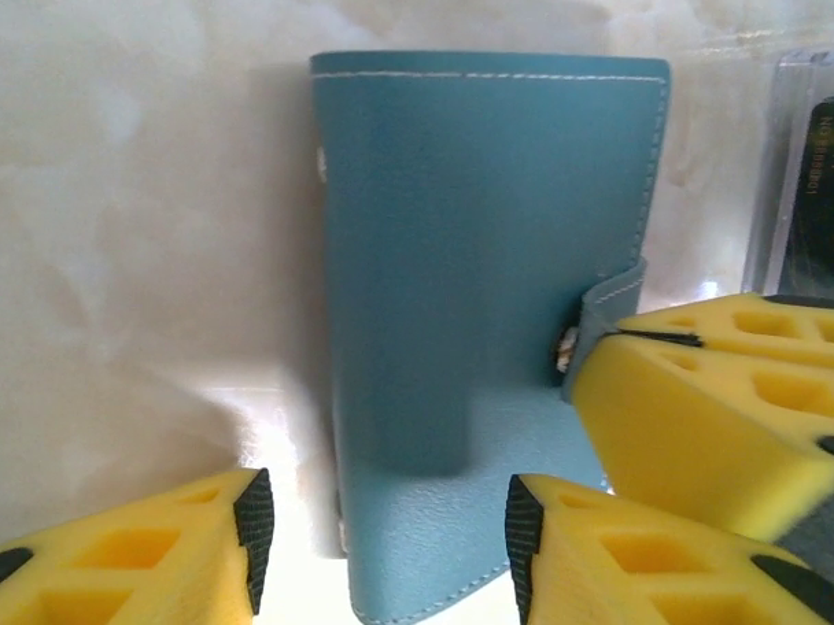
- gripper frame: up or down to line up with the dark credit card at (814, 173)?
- Up.
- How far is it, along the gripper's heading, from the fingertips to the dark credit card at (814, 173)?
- 0.108 m.
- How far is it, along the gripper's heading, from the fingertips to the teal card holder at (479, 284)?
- 0.013 m.
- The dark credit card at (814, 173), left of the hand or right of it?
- Right.
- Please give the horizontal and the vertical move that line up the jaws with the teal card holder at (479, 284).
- 0.015 m right and 0.035 m up.
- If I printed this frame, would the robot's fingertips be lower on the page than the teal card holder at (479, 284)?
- Yes.
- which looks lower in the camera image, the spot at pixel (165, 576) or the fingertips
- The spot at pixel (165, 576).
